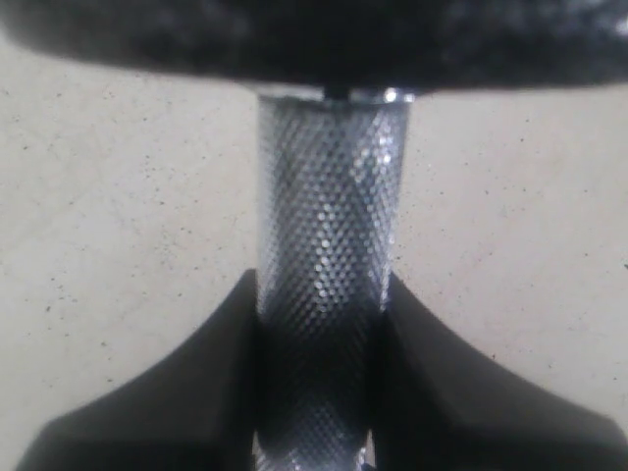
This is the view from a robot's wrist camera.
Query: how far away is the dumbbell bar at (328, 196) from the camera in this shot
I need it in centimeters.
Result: Around 8.6 cm.
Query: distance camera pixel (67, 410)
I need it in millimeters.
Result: 165 mm or so.
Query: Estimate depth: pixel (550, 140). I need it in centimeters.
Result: Close to 19.4 cm.
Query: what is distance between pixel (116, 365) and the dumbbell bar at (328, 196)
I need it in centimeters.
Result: Somewhere around 12.1 cm.
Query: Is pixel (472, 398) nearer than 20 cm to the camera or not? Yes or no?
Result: yes
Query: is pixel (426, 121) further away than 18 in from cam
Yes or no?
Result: no
